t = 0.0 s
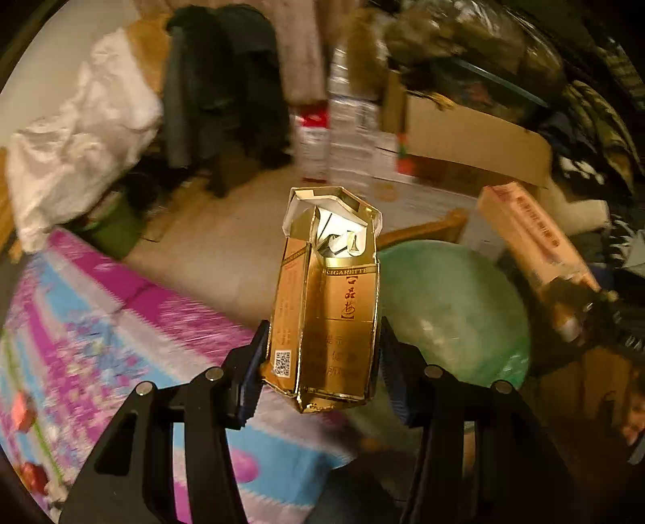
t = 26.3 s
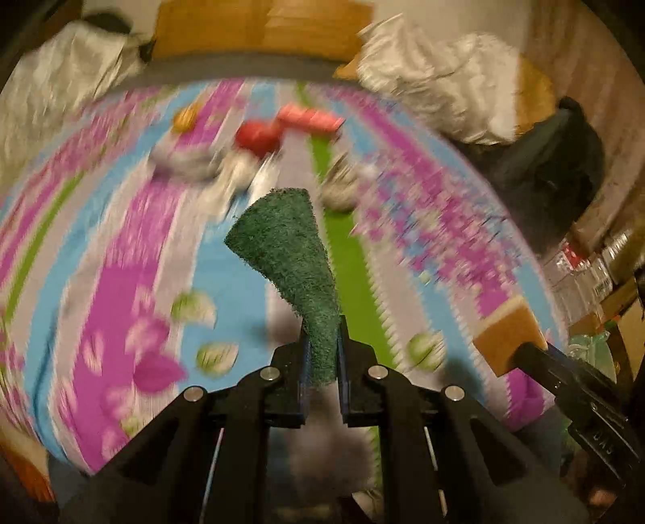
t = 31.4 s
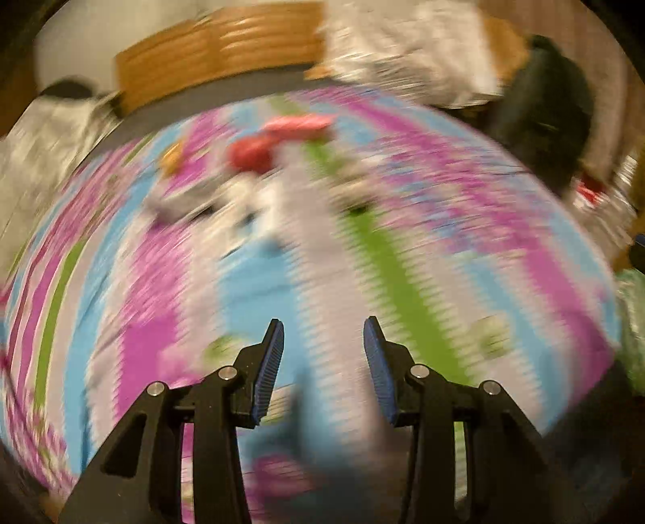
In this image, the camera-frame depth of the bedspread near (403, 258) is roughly 23.0 cm.
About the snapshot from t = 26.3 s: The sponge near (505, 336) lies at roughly 12.1 cm from the camera.
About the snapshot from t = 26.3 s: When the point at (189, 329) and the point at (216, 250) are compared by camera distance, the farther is the point at (216, 250).
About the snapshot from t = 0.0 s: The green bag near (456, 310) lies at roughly 35.3 cm from the camera.
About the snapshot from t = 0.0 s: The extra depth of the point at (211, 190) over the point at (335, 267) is 116.6 cm.
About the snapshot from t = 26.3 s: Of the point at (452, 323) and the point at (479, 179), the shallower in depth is the point at (452, 323).
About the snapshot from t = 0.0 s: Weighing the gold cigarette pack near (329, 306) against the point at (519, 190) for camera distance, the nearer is the gold cigarette pack near (329, 306).
